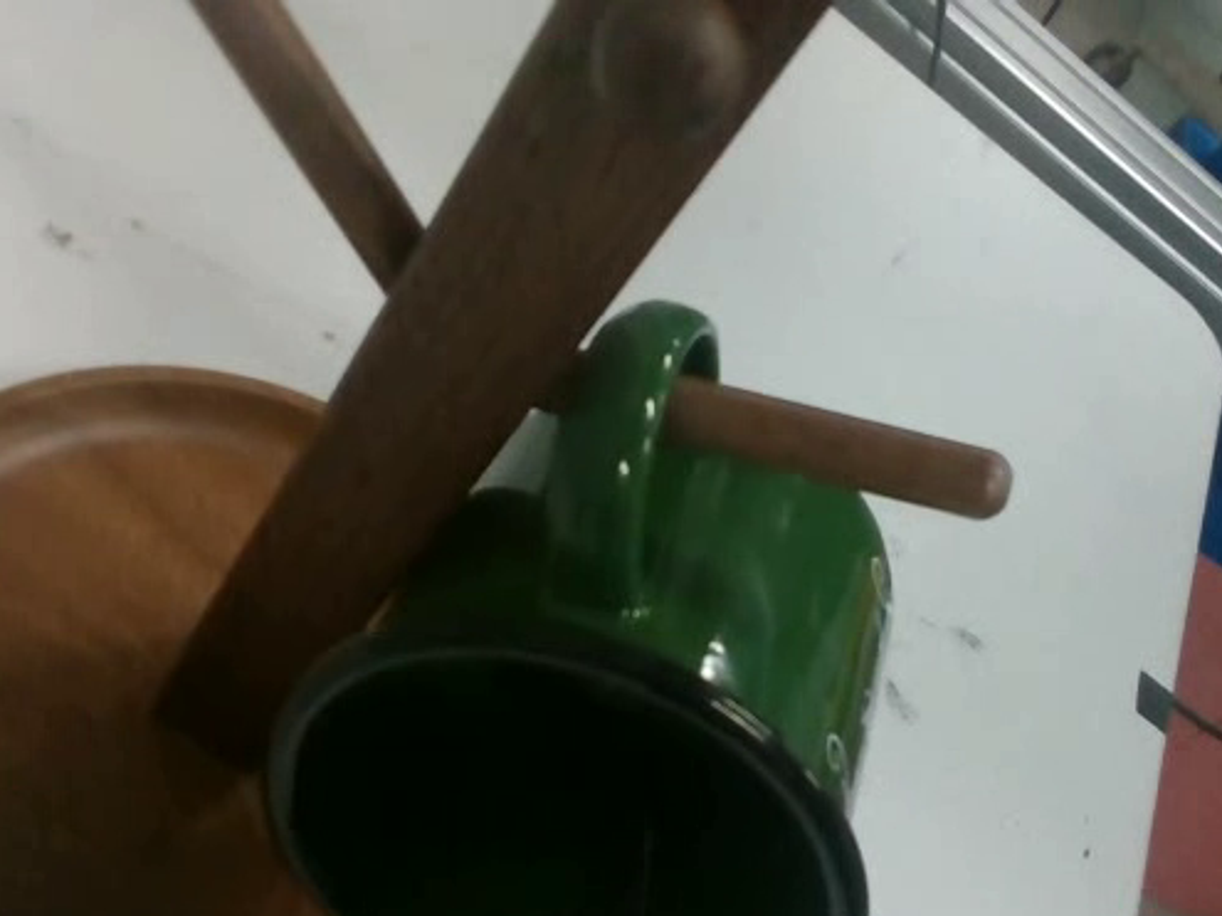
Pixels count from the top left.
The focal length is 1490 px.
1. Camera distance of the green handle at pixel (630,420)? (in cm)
Roughly 19.7 cm.
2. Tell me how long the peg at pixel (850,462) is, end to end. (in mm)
Roughly 47 mm.
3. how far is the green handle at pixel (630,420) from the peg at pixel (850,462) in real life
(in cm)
Roughly 3.0 cm.
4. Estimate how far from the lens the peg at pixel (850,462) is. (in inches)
Roughly 7.8 in.
